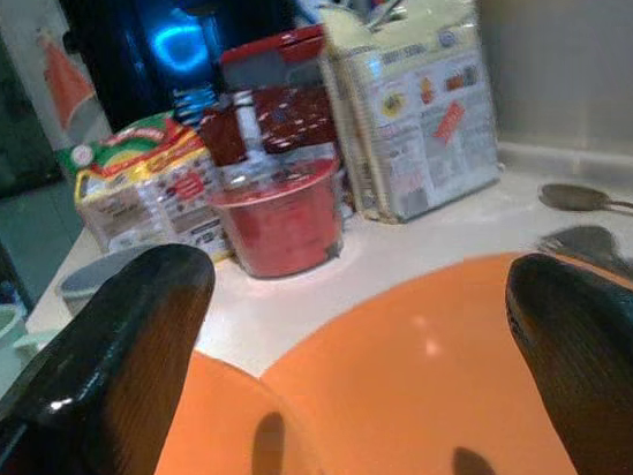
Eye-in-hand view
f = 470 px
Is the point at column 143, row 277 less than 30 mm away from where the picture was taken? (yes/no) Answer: No.
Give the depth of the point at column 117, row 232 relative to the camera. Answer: 476 mm.
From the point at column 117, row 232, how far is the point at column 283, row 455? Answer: 371 mm.
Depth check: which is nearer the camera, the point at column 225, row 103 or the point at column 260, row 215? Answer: The point at column 260, row 215.
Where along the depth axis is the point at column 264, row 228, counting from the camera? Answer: 420 mm.
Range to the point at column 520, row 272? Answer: 93 mm.
